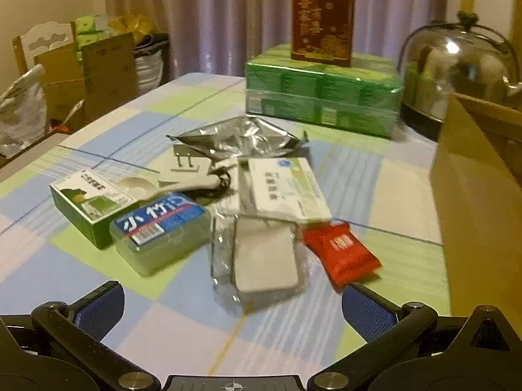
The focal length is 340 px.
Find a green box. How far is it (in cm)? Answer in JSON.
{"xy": [89, 204], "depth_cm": 31.5}
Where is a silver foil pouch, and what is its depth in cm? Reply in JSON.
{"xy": [239, 137], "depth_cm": 42.6}
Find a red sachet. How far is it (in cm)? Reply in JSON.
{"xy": [341, 255], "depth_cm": 27.5}
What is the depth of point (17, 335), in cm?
7.2
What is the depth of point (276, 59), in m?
0.55
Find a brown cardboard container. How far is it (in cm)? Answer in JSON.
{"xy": [515, 209], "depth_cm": 16.0}
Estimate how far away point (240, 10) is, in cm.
136.1
